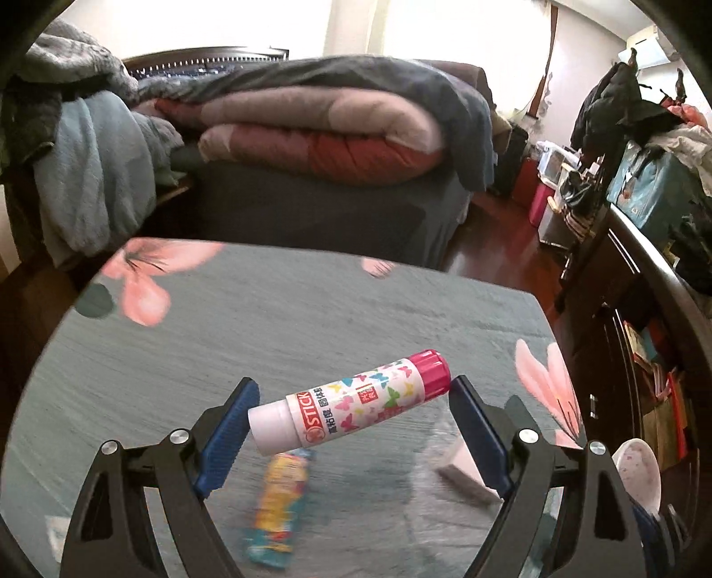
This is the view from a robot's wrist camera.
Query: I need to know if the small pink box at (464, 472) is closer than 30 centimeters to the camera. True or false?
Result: True
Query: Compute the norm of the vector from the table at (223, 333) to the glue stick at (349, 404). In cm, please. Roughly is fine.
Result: 15 centimeters
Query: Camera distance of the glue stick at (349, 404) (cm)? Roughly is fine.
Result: 9 centimeters
